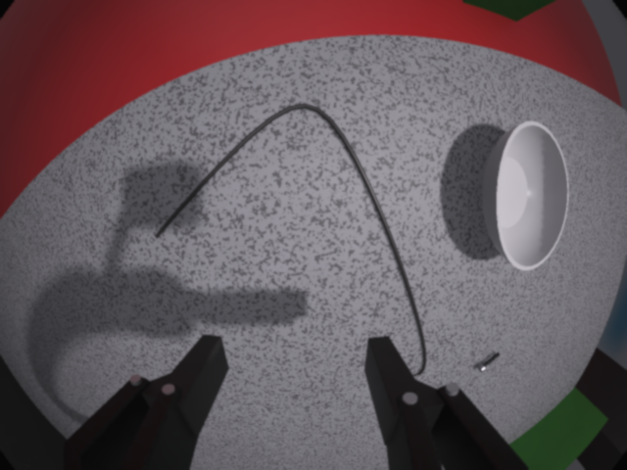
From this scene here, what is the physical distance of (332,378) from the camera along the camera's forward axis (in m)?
0.175

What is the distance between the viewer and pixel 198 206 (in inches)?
5.38

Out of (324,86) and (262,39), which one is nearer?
(324,86)

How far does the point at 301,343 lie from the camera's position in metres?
0.164

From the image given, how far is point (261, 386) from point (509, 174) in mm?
275

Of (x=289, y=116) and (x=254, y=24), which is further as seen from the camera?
(x=254, y=24)

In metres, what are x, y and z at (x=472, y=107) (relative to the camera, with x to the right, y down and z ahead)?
(0.120, -0.096, 0.131)

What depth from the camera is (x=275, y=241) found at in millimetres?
145

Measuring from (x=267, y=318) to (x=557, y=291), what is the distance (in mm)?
354

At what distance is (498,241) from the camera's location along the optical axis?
0.119 m

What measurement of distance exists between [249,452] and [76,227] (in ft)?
1.060

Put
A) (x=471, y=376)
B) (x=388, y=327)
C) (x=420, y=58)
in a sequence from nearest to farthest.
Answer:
(x=420, y=58), (x=388, y=327), (x=471, y=376)

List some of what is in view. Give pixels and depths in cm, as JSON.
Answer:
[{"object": "bowl", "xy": [525, 195], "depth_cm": 14.5}, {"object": "bolt", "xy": [490, 359], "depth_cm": 18.5}]

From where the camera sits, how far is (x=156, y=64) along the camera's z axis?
645 mm

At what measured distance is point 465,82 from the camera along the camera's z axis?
0.126 metres

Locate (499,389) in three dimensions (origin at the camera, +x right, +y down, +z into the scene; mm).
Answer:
(271, 225, 216)

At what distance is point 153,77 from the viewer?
66.0 centimetres

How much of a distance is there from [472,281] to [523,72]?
0.210m
